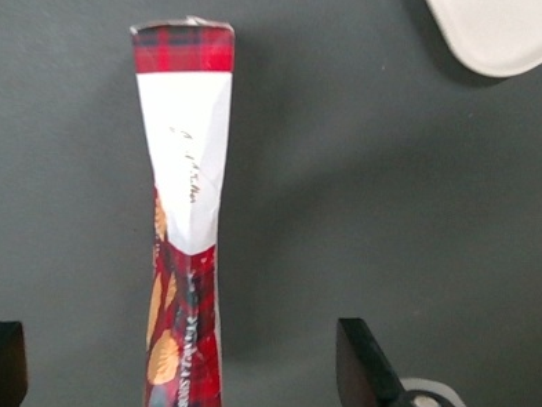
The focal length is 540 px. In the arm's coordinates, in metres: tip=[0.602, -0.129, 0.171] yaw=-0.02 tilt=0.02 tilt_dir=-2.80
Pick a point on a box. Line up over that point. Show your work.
Box: pixel (186, 257)
Spot straight below the gripper: (188, 259)
Offset right in the picture ~ -0.001 m
Offset up in the picture ~ 0.001 m
Picture right, in the arm's axes = (cos(yaw), sin(yaw)) = (cos(-0.02), sin(-0.02)) = (1.000, -0.020)
Picture up, in the arm's axes = (-sin(yaw), cos(yaw)) = (0.020, 1.000)
Move = offset right * picture right + offset up * picture up = -0.001 * (1.000, -0.020) + 0.001 * (0.020, 1.000) = (-0.001, 0.001) m
Goal = tip + move = (0.602, -0.129) + (-0.001, 0.001) = (0.601, -0.128) m
Distance to move = sqrt((-0.001)**2 + 0.001**2) = 0.001 m
Lined up to begin with (within 0.02 m)? 0.001 < 0.02, so yes
